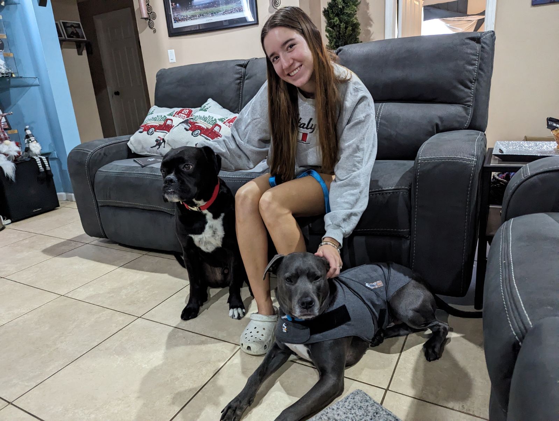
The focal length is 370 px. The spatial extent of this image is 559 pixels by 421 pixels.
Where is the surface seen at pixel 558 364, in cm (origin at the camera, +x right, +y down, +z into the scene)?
(40, 22, 54)

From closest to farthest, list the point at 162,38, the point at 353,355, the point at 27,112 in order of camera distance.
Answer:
1. the point at 353,355
2. the point at 27,112
3. the point at 162,38

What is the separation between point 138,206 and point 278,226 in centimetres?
107

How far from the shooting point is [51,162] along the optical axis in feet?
11.7

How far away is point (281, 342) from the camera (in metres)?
1.16

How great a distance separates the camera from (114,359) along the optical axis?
136cm

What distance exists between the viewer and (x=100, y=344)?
1.45 meters

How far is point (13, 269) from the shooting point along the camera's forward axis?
2191 mm

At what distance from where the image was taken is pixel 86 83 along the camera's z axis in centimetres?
499

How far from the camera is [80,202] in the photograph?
2.35 m

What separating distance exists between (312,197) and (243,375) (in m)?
0.68

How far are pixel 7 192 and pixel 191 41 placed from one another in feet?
7.44

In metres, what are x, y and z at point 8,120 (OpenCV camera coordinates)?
(-2.46, -0.82, 3.39)

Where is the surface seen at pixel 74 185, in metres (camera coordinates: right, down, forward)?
(-1.29, -0.16, 2.35)

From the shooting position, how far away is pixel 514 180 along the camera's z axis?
1.16 m

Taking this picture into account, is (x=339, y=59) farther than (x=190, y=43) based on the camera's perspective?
No

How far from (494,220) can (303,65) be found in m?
1.03

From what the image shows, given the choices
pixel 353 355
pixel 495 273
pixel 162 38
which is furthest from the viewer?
pixel 162 38

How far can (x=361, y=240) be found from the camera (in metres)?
1.55

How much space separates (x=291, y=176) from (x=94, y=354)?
1.01 metres

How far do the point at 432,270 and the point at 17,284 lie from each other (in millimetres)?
2082

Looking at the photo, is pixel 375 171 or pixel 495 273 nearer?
pixel 495 273

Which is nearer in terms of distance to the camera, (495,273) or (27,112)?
(495,273)
